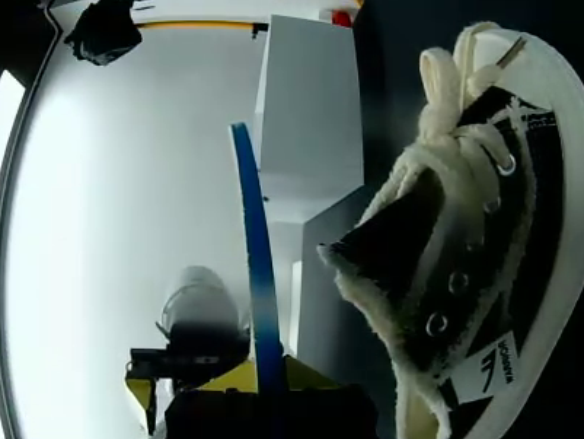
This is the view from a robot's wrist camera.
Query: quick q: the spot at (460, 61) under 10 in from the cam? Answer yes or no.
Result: Yes
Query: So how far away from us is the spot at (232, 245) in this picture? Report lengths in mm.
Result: 1572
